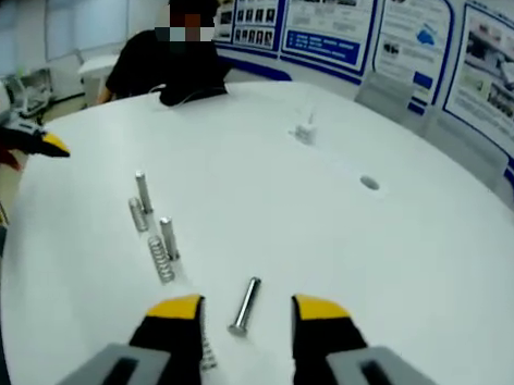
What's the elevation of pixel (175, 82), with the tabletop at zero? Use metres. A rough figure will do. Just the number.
0.07
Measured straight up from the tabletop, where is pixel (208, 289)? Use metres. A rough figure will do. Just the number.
0.00
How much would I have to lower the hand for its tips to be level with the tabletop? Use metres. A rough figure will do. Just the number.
0.08
